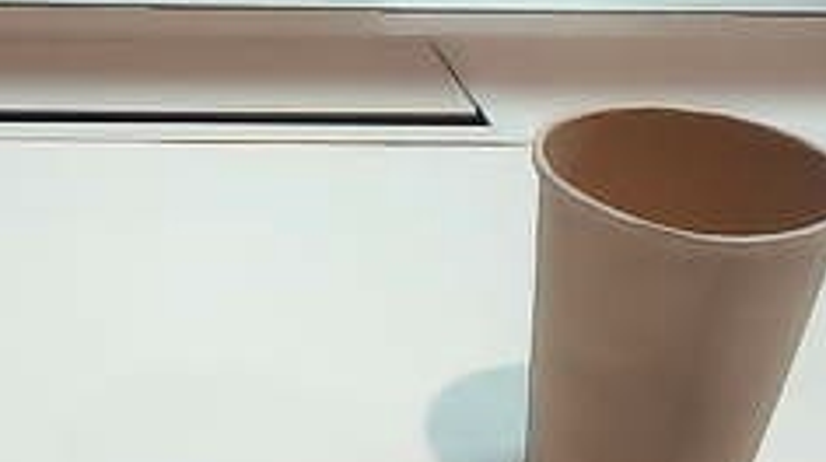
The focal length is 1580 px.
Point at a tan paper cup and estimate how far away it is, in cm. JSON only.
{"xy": [687, 239], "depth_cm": 33.7}
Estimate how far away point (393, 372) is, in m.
0.456
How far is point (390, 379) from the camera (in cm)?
45.2
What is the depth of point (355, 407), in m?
0.438
